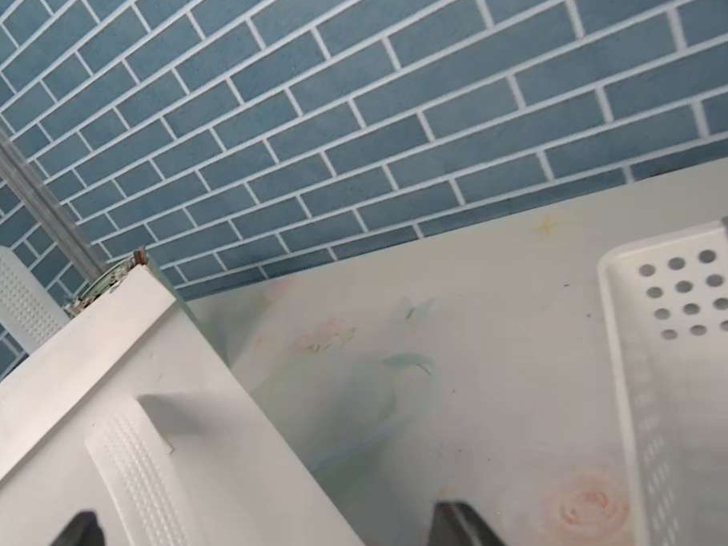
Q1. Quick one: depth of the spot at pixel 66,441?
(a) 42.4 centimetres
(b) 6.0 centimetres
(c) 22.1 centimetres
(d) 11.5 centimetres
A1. (c) 22.1 centimetres

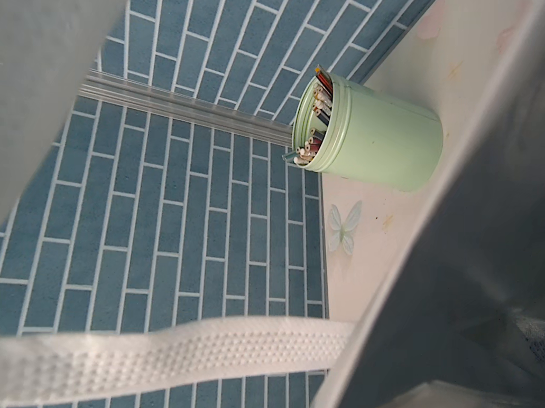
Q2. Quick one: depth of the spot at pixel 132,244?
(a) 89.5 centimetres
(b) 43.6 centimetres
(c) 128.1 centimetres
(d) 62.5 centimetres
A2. (d) 62.5 centimetres

